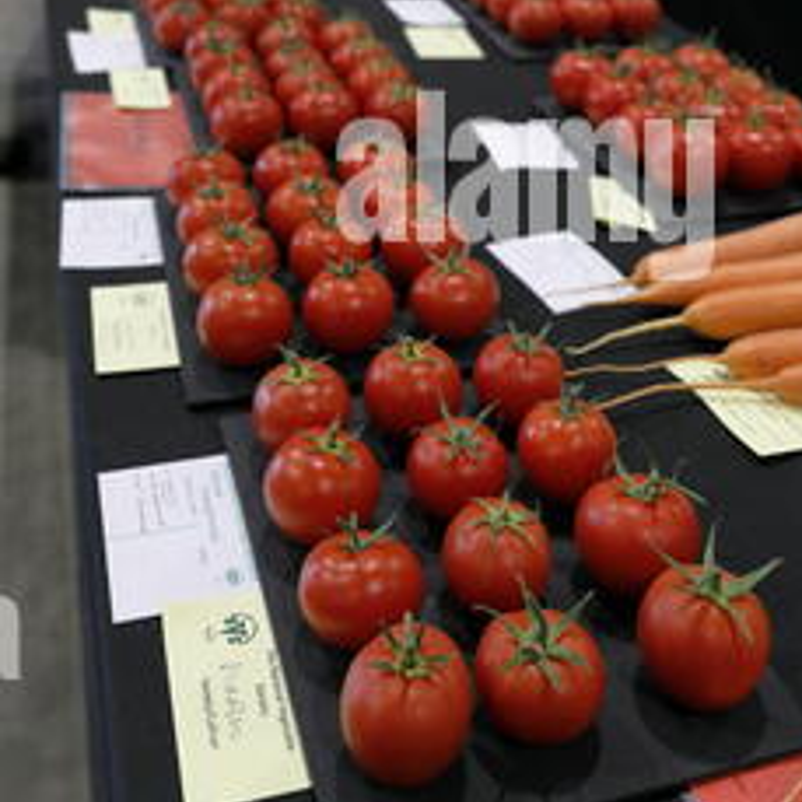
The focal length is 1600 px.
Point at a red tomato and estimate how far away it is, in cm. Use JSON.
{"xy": [408, 705], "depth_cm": 59.6}
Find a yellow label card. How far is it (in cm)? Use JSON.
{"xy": [229, 705], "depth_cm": 64.8}
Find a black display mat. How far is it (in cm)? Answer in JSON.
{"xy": [488, 761], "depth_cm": 62.8}
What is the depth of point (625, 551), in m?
0.689
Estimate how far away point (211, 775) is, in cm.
61.8
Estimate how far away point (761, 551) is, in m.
0.762
